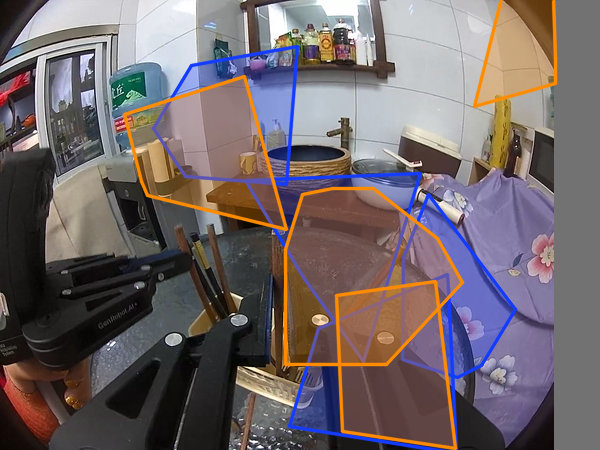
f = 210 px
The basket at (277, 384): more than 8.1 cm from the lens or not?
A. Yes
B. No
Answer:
A
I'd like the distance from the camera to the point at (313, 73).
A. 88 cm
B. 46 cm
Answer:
A
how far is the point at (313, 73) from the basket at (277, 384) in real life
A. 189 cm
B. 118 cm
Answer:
B
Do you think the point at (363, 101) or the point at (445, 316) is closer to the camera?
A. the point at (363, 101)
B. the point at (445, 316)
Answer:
B
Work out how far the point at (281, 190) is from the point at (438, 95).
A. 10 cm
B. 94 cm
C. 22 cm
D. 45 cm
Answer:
B
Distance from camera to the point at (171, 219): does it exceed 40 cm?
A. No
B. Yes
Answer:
B
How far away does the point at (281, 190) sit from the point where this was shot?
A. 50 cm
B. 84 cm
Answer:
B
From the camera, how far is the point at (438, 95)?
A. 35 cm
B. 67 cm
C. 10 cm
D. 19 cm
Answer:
B
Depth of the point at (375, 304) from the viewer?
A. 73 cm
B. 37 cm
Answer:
B
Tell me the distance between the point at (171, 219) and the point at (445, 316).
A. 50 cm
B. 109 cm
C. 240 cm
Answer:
B
